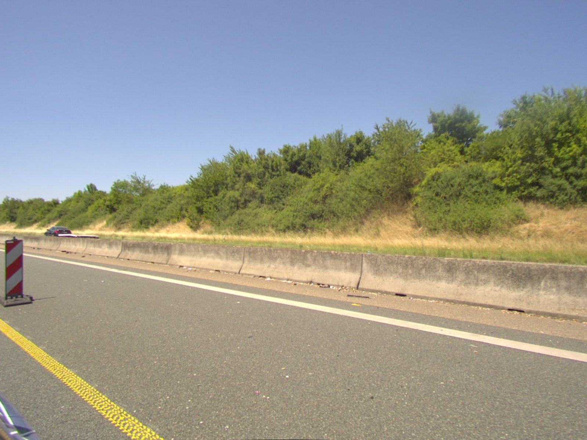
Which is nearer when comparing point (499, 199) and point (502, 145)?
point (499, 199)

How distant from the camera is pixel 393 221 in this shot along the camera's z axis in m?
32.1

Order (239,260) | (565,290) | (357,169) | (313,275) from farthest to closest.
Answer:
(357,169) > (239,260) > (313,275) > (565,290)

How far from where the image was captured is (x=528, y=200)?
27.8m

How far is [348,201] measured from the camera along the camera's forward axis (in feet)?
115

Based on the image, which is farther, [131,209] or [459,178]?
[131,209]

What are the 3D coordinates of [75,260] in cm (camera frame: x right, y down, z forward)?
(-925, 168, 1539)

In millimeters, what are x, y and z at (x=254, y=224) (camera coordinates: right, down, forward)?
(-4331, 522, 40778)

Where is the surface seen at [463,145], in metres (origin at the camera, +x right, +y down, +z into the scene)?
(16.67, -7.12, 36.11)

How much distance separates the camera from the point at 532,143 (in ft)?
93.7

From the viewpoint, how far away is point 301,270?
9.23m

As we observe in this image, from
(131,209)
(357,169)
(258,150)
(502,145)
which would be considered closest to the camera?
(502,145)

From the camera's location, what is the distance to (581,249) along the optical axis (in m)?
20.8

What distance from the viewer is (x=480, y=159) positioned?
1386 inches

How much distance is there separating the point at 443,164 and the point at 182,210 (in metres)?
37.4

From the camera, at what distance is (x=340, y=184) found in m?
37.3

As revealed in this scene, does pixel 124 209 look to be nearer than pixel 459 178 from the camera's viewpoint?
No

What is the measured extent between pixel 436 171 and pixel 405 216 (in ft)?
14.7

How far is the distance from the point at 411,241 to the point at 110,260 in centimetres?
2095

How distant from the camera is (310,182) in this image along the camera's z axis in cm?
4386

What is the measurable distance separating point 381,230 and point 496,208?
8.73 metres

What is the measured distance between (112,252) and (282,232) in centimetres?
2265

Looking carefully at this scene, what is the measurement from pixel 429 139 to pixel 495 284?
37019mm
